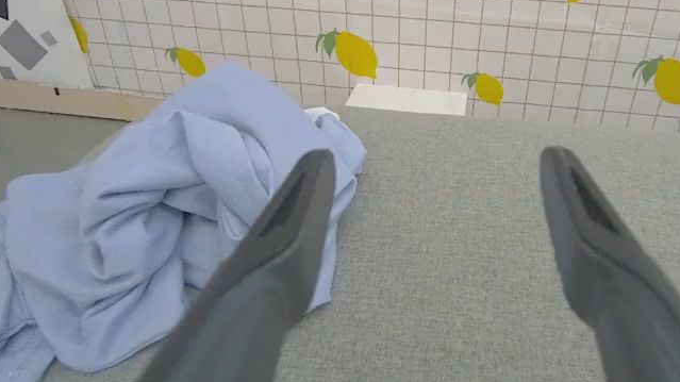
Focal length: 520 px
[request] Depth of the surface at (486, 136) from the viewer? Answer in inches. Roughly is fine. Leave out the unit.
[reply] 17
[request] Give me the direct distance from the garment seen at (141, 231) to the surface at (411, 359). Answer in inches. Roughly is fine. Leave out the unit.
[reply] 6
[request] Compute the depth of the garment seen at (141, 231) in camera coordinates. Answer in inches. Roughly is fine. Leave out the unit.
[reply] 11
